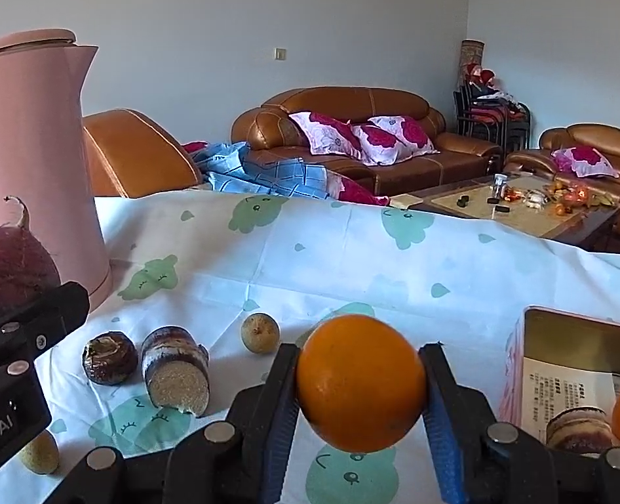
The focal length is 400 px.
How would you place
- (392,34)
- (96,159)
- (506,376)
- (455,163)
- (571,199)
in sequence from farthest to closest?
(392,34), (455,163), (571,199), (96,159), (506,376)

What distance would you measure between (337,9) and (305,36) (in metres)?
0.42

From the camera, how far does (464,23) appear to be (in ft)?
12.69

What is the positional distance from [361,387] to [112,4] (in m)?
2.61

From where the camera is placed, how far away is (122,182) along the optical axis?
109.9cm

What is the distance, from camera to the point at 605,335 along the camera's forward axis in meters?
0.21

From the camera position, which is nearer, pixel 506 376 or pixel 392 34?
pixel 506 376

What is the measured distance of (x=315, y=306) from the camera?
1.026ft

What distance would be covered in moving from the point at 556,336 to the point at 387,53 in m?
3.66

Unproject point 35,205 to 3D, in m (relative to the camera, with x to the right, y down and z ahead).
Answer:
(-0.211, -0.034, 0.255)

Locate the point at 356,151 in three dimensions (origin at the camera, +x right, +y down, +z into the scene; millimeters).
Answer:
(284, -621, 2438)

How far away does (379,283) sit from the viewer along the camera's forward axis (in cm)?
31.4

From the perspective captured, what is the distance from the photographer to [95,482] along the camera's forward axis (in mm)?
59

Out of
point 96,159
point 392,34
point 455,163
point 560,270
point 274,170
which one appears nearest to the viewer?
point 560,270

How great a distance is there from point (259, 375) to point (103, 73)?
2402 millimetres

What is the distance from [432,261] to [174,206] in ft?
0.83

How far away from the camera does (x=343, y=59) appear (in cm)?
306.6

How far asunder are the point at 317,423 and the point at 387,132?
9.423 feet

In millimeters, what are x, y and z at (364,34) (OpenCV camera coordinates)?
(432, -1886, 3113)

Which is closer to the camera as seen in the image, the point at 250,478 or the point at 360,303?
the point at 250,478

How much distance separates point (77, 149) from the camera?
28.4 cm

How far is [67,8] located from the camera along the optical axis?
5.534 ft

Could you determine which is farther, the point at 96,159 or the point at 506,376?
the point at 96,159
